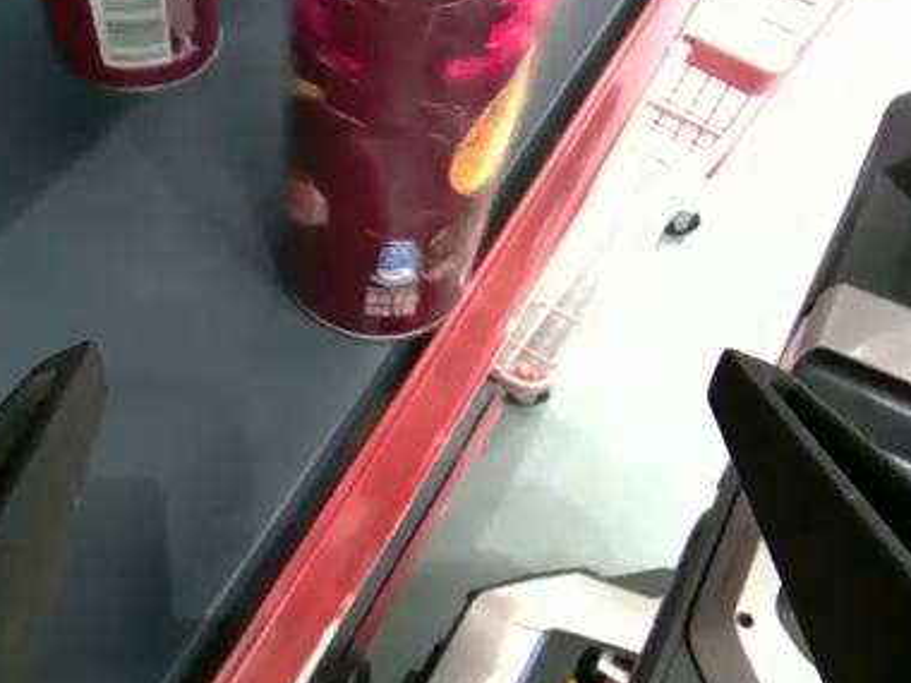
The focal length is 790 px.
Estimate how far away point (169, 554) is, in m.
0.224
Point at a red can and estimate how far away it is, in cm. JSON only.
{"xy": [133, 13], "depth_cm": 25.7}
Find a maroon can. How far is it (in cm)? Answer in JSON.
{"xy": [415, 32], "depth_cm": 16.5}
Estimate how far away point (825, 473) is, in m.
0.100
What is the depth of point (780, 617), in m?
0.352
